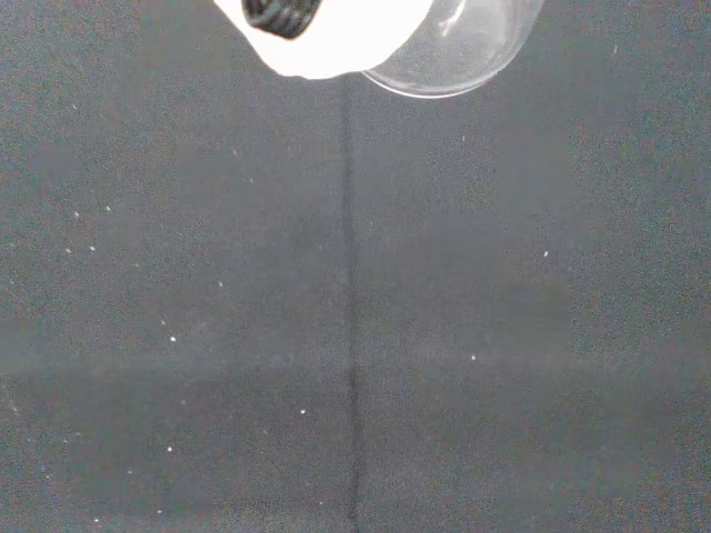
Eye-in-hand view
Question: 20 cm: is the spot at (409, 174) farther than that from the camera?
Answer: Yep.

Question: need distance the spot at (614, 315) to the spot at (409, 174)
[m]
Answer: 0.130 m.

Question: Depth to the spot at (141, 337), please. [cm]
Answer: 32.9 cm.

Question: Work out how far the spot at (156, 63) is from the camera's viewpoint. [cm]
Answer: 38.7 cm.

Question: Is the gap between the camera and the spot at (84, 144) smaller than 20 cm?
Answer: Nope.

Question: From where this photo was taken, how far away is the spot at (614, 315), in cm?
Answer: 35.0 cm.

